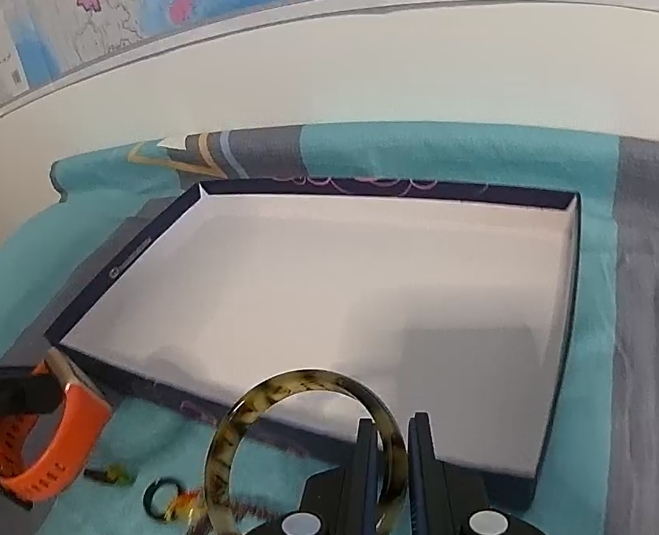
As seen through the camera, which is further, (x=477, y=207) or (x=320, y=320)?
(x=477, y=207)

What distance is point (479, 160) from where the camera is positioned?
33.6 centimetres

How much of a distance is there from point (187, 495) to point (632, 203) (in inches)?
12.99

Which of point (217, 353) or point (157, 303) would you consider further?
point (157, 303)

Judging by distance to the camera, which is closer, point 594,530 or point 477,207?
point 594,530

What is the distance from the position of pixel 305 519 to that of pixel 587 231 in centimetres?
26.2

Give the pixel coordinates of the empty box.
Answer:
(558, 275)

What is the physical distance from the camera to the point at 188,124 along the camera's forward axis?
47.7cm

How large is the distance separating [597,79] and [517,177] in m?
0.10

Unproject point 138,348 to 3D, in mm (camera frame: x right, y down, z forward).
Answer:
(-123, 49, 287)

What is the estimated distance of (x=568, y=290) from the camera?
0.709ft

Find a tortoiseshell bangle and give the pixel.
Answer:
(228,448)

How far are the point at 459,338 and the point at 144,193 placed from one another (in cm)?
41.6

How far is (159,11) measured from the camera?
0.41m

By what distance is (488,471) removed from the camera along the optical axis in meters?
0.14

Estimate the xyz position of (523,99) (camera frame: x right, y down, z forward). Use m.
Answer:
(0.136, -0.125, 0.314)

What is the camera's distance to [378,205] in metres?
0.32

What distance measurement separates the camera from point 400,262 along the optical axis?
0.29m

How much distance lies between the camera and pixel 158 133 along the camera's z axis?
0.51 metres
